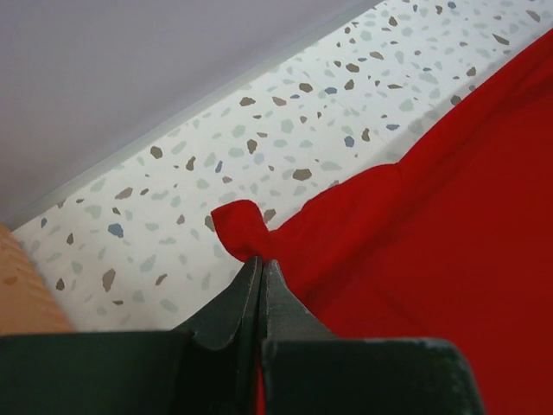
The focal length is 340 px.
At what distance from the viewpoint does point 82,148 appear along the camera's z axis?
0.39m

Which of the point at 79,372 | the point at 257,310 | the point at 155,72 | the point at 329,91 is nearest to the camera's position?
the point at 79,372

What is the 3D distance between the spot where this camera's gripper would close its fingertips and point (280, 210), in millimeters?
214

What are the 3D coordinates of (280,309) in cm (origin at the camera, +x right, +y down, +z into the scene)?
(0.0, 2.6, 8.9)

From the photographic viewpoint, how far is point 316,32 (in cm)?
47.8

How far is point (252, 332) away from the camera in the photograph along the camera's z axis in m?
0.08

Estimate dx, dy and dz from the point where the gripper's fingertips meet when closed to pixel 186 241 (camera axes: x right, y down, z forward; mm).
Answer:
(-92, 8, 202)

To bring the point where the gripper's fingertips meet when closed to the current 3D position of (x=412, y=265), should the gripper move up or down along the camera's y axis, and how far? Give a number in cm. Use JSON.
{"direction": "down", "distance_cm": 2.8}

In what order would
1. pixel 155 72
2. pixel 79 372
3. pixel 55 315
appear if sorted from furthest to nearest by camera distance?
1. pixel 155 72
2. pixel 55 315
3. pixel 79 372

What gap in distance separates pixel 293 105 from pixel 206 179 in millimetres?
145

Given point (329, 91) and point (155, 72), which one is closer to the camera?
point (155, 72)

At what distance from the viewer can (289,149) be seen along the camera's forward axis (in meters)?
0.39

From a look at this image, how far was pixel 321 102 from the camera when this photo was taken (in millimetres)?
422

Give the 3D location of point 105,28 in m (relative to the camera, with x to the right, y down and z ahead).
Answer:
(-0.167, -0.172, 0.315)

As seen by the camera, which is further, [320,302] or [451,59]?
[451,59]

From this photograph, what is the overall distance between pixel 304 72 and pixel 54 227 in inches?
13.92

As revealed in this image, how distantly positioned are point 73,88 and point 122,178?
10.3cm

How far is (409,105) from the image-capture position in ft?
1.36

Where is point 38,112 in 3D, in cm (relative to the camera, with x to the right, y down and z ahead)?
(-24.2, -9.7, 33.1)

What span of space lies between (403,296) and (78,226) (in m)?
0.34

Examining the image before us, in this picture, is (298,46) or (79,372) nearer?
(79,372)

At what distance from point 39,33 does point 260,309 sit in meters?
0.33

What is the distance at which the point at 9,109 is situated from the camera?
312 mm

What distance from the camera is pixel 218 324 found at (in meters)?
0.08

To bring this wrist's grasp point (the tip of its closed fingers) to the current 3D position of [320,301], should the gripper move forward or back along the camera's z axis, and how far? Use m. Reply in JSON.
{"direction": "forward", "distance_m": 0.154}

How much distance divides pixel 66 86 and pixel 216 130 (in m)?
0.16

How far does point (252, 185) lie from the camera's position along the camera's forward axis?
37.5 cm
